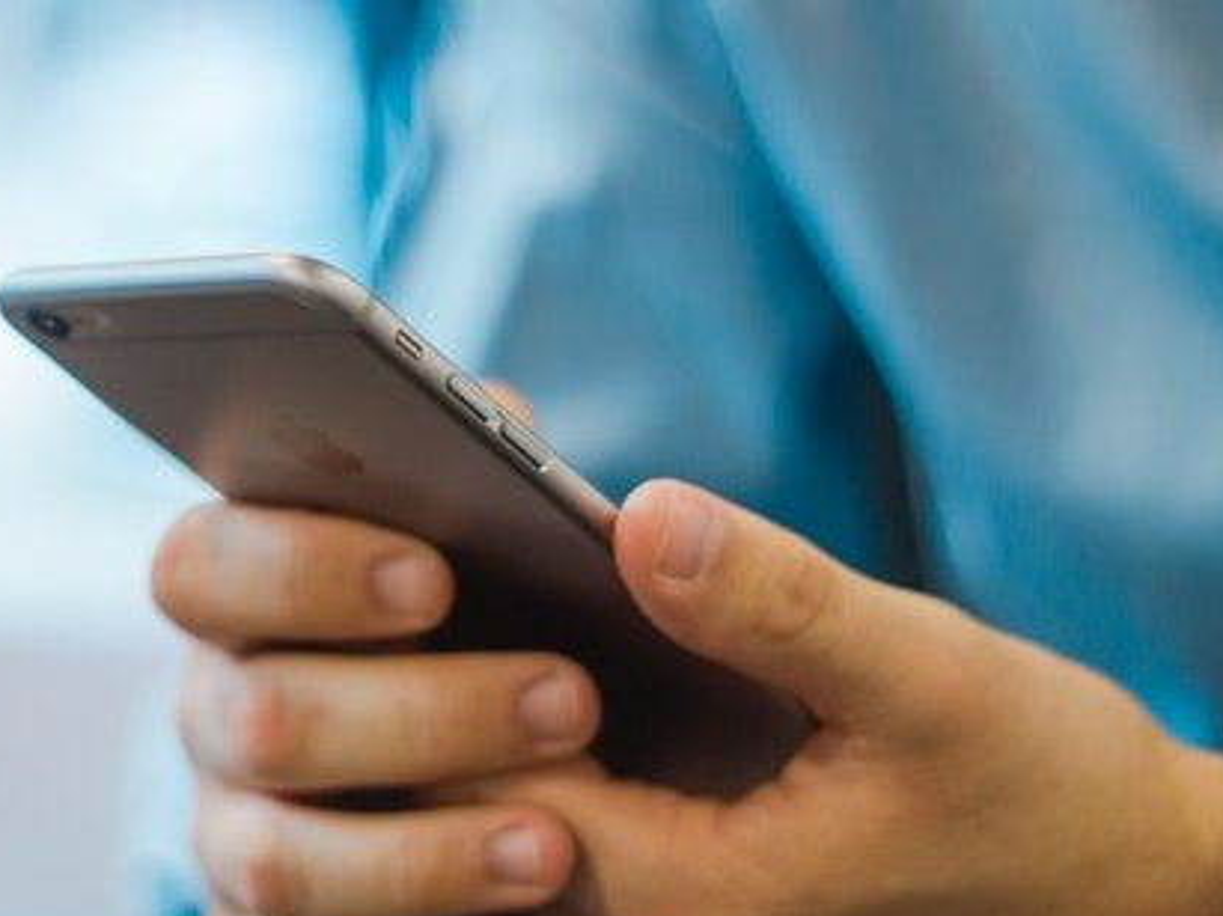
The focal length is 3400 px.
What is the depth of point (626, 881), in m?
0.490
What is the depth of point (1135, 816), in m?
0.487
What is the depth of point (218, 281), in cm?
41.9
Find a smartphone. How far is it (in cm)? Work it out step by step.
Location: (406, 468)
Edges: (19, 272), (787, 753)
Size in the image = sqrt((787 - 19)^2 + (753 - 272)^2) = 906 px
True size ≈ 12.2 cm
Distance from the camera = focal length * true size / size in the image = 3400 * 12.2 / 906 = 45.8 cm
